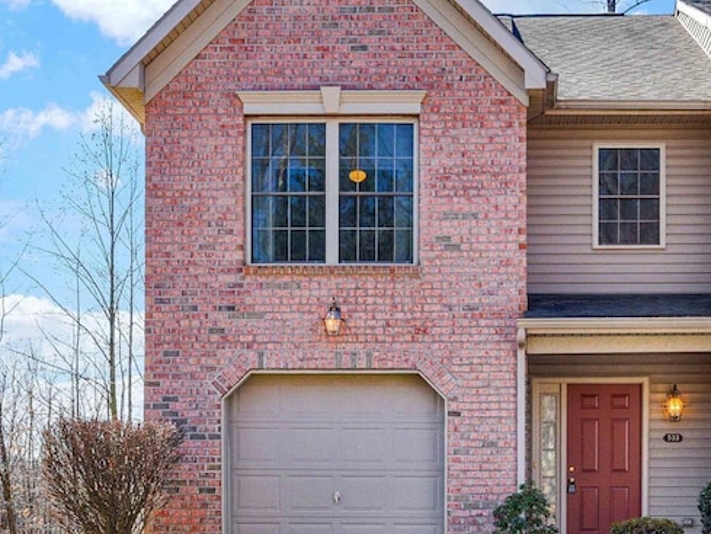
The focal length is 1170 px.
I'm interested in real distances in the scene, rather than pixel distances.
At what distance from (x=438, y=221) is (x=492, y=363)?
1701 mm

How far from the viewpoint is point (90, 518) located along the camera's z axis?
12549mm

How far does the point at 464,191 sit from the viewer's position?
13.2m

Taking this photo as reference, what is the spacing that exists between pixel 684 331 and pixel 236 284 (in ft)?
16.8

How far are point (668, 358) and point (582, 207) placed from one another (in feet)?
7.14

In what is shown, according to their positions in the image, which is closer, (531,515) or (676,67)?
(531,515)

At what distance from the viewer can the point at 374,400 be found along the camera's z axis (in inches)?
535

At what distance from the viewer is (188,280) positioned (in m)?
13.5

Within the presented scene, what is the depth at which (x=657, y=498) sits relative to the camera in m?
14.5

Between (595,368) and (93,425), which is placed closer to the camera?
(93,425)

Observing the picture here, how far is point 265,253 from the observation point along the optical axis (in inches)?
532

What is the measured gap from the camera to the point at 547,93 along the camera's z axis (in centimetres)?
1328

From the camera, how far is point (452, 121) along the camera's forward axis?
1324 centimetres

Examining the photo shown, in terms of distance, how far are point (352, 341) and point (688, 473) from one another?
184 inches

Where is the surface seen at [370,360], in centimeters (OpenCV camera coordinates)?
(17, 105, 1333)

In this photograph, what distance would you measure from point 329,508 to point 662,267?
4.97 metres

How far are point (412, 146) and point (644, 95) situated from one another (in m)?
2.97

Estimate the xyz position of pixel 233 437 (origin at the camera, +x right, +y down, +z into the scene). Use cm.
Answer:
(-139, 195, 1369)

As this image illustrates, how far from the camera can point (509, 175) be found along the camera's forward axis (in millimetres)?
13177

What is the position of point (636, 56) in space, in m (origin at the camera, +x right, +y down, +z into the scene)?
(3.83, -2.87, 15.68)
